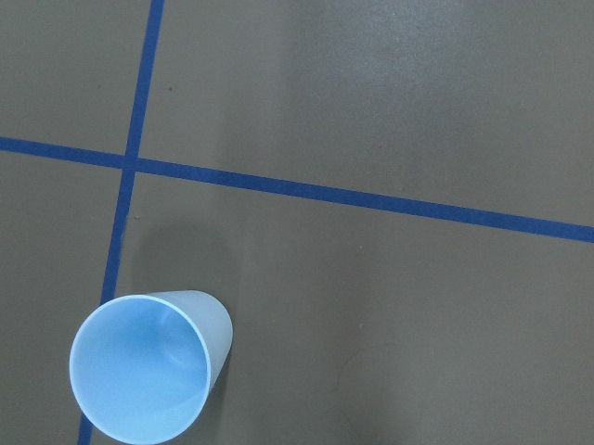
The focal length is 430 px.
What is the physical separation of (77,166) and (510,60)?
309 mm

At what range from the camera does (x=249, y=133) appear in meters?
0.299

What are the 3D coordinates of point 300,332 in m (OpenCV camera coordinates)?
(0.002, 0.077, 0.296)

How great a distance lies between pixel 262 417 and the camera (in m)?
0.298

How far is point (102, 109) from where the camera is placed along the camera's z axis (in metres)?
0.310

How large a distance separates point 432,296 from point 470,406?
7.7 centimetres

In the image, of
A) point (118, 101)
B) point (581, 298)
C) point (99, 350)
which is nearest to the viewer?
point (99, 350)

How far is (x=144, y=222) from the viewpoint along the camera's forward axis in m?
0.307

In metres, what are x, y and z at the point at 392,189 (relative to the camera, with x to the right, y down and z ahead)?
(0.064, -0.021, 0.289)

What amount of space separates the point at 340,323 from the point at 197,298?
0.097 m

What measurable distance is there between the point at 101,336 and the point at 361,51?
0.242m

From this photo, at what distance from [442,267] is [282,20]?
0.201m

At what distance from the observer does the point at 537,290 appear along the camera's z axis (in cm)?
27.9

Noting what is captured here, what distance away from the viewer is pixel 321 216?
294 mm

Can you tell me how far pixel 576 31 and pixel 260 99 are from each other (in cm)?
21.1

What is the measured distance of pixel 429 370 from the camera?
0.940 feet

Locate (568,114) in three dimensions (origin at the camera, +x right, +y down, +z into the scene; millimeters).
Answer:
(176, -69, 276)

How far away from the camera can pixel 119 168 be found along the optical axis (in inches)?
12.17

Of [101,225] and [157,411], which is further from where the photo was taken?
[101,225]

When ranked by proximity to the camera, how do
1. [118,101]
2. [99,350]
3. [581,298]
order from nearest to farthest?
[99,350] → [581,298] → [118,101]

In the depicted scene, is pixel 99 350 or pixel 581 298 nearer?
pixel 99 350

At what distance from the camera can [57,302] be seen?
315 millimetres

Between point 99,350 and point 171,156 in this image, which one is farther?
point 171,156
